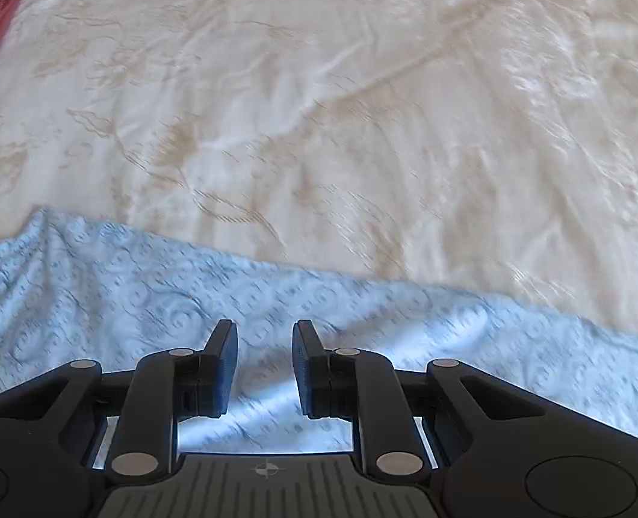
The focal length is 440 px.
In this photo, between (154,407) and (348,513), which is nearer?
(348,513)

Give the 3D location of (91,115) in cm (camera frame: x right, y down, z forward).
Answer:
(-17.1, -10.9, 29.8)

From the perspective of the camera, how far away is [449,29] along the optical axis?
0.332 m

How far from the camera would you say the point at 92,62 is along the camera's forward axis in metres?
0.323

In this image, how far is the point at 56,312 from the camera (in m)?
0.231

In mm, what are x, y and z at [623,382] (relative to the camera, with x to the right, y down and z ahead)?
(177, 72, 209)

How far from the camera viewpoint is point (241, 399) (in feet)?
0.698

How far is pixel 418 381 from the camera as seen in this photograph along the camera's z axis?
0.307 ft

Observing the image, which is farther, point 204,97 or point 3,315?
point 204,97

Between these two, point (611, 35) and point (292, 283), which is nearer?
point (292, 283)

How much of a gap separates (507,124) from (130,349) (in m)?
0.279

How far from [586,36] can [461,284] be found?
0.981ft

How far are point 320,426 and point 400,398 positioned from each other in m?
0.137

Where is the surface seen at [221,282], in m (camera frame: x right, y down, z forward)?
(-0.052, 0.013, 0.240)

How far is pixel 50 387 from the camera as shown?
7.5 centimetres

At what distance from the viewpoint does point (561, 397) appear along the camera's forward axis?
0.207m

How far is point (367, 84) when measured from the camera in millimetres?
303

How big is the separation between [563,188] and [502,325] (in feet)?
0.350

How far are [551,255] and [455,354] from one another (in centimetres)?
8.9

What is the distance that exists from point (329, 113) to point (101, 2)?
0.298 m

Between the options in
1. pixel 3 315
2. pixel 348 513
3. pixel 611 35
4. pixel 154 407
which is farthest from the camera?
pixel 611 35

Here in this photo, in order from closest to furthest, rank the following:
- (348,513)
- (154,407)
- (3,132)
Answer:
1. (348,513)
2. (154,407)
3. (3,132)

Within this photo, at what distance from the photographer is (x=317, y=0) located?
351mm
